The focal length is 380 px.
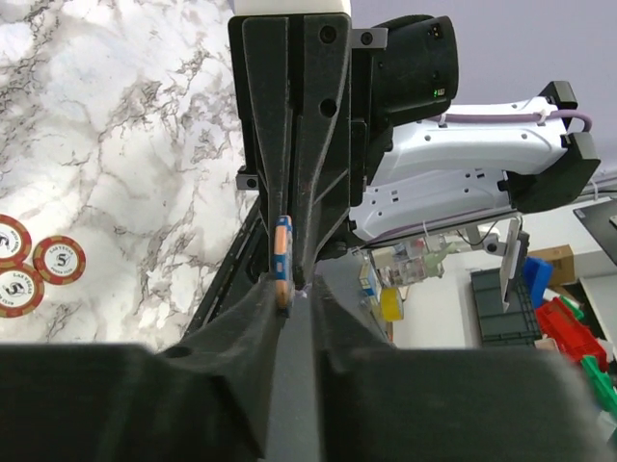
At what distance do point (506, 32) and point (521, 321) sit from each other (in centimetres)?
319.9

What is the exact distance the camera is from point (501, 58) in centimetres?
65.9

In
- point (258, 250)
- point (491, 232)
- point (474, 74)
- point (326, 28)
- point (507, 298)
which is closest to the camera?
point (326, 28)

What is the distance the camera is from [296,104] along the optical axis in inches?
7.13

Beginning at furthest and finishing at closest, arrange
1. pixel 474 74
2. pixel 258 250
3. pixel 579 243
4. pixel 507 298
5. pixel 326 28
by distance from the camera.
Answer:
pixel 579 243
pixel 507 298
pixel 474 74
pixel 258 250
pixel 326 28

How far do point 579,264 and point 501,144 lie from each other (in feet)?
13.400

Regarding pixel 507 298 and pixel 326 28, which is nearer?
pixel 326 28

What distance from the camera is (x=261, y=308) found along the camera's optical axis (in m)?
0.105

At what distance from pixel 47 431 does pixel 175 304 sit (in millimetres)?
393

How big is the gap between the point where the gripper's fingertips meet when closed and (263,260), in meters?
0.405

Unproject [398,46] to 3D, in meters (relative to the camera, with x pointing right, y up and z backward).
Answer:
(0.058, 0.126, -0.249)

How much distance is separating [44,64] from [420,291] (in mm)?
3729

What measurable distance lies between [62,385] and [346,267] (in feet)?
2.779

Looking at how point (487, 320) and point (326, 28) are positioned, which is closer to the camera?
point (326, 28)

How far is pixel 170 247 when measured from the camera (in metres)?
0.409

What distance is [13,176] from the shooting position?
0.282m

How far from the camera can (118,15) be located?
16.30 inches

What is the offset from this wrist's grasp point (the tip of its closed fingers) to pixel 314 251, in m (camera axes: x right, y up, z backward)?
(0.008, 0.011, -0.029)

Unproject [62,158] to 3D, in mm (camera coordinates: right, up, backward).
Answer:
(-213, 66, -319)

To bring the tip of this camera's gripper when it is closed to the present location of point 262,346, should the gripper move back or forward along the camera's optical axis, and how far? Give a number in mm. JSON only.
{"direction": "back", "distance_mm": 56}

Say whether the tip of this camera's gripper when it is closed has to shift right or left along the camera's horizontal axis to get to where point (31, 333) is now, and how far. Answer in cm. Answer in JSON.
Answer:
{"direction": "left", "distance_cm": 19.6}

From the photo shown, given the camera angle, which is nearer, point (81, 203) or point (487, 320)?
point (81, 203)

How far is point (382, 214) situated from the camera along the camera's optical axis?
0.501 metres

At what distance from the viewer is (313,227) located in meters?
0.177

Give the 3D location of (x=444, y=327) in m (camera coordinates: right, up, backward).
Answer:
(1.212, -0.835, -3.408)

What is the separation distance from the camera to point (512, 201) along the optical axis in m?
0.435

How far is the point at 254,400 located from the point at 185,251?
370 mm
